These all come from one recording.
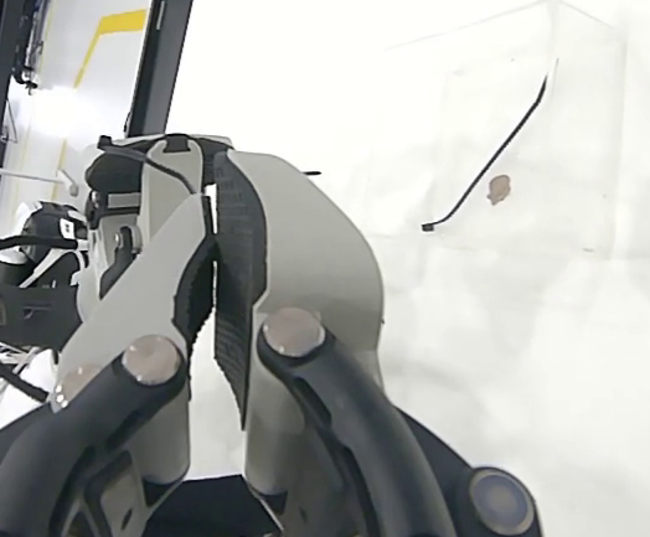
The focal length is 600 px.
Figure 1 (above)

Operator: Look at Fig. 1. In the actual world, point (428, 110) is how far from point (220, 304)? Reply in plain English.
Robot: I'd say 23.8 cm.
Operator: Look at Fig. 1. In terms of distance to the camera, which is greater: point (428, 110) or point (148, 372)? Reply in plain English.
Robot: The more distant is point (428, 110).
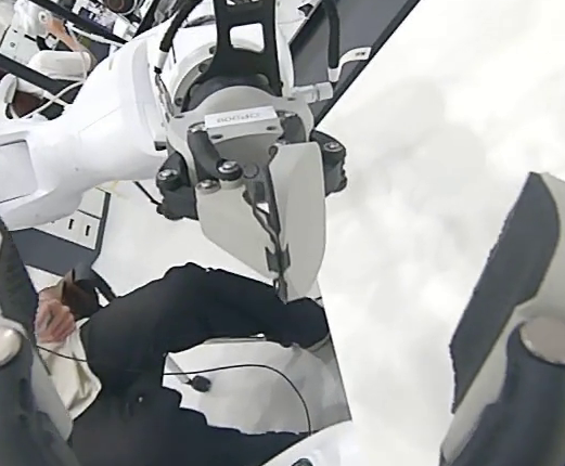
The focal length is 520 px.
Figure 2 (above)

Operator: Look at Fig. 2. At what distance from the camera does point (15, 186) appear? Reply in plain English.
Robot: Close to 44.1 cm.
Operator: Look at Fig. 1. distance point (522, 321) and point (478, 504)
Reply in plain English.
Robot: The distance is about 21.0 cm.
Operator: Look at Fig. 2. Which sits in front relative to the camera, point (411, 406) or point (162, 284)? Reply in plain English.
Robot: Closer: point (411, 406)
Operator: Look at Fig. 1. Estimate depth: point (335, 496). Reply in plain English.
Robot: It's 8.0 cm away.
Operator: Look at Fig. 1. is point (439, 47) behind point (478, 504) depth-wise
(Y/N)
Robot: Y
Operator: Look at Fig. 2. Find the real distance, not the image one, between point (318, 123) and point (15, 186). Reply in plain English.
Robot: approx 31.7 cm
